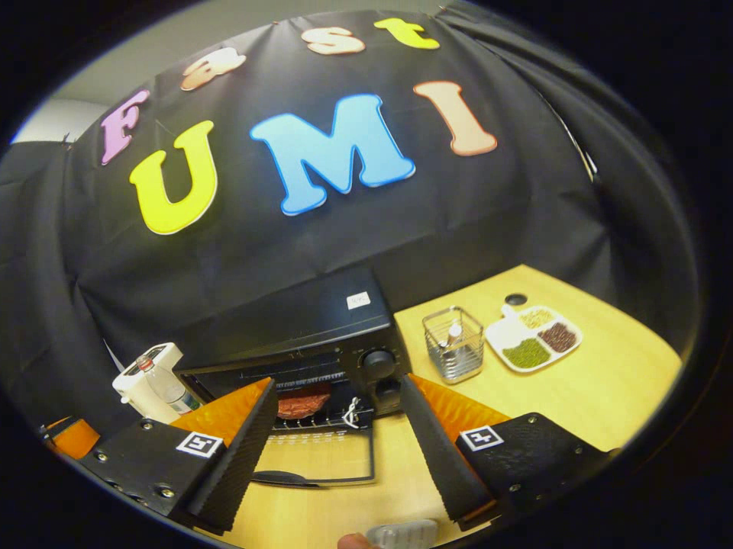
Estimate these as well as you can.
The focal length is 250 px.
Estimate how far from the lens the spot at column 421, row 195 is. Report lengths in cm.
56.0 cm
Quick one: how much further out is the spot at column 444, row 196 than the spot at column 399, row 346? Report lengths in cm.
29.3 cm
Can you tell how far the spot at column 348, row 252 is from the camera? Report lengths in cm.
58.8 cm
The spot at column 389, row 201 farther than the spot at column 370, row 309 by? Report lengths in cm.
26.6 cm
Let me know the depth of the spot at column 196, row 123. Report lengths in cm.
44.5 cm
